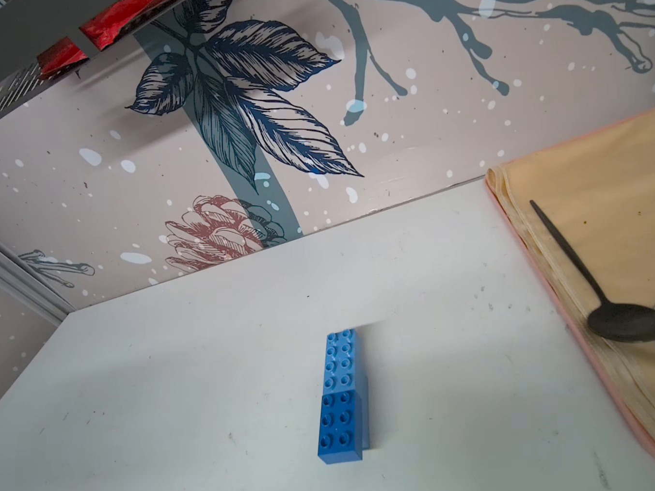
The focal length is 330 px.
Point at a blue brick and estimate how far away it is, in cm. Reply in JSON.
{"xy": [342, 405], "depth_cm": 26.4}
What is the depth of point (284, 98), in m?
0.44
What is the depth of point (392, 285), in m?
0.35
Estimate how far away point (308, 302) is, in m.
0.39
